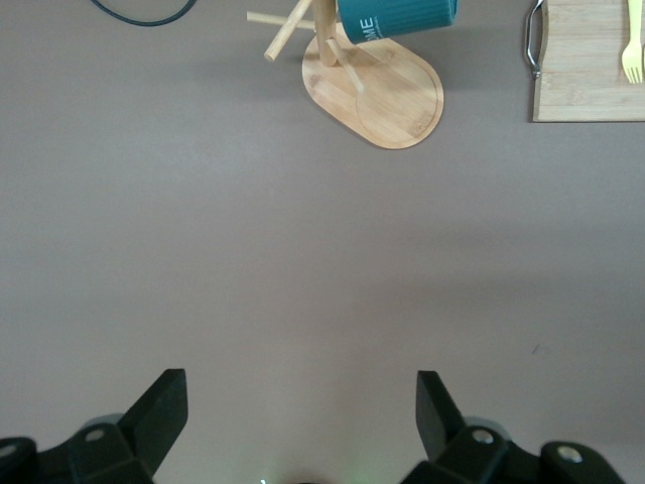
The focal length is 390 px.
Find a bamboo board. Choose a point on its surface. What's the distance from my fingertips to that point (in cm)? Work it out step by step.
Where the fingertips would meet: at (301, 394), depth ≈ 16.4 cm
Bamboo board: at (397, 110), depth ≈ 57.4 cm
Ahead = object depth - fingertip depth = 57.4 - 16.4 = 41.0 cm
Right of the fingertips ≈ 11.6 cm
Down from the fingertips ≈ -26.3 cm
Distance = √(ahead² + right² + down²) = √(41.0² + 11.6² + (-26.3)²) = 50.1 cm
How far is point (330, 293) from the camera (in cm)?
63.0
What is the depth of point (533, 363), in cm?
63.8
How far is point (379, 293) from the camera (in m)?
0.628
